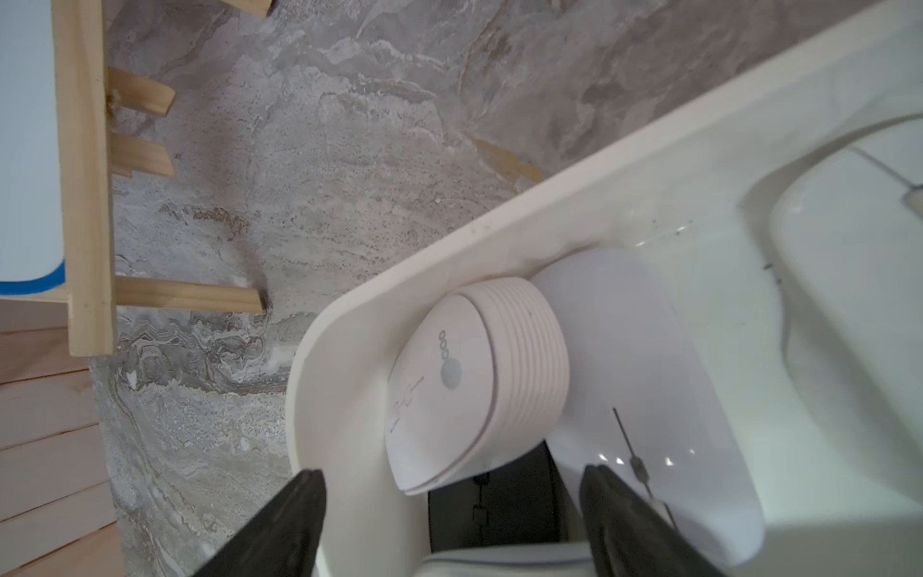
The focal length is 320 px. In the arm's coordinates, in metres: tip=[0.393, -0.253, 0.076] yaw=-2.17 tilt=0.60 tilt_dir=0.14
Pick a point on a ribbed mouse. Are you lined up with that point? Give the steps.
Ribbed mouse: at (480, 379)
Going straight down, the gripper lands at: (465, 462)
Gap right in the picture ≈ 0.006 m
Gap up in the picture ≈ 0.027 m
Picture right, in the arm's axes = (cos(yaw), sin(yaw)) = (cos(-2.17), sin(-2.17)) = (-0.564, -0.826)
Picture up, in the arm's axes = (-sin(yaw), cos(yaw)) = (0.826, -0.564)
Move = gap right × picture right + gap up × picture up = 0.006 × (-0.564, -0.826) + 0.027 × (0.826, -0.564) = (0.019, -0.020) m
Goal = tip + move = (0.393, -0.253) + (0.019, -0.020) = (0.412, -0.273) m
Distance to move = √(0.019² + (-0.020)²) = 0.028 m
Lined up (within 0.02 m)? 0.028 ≥ 0.02, so no
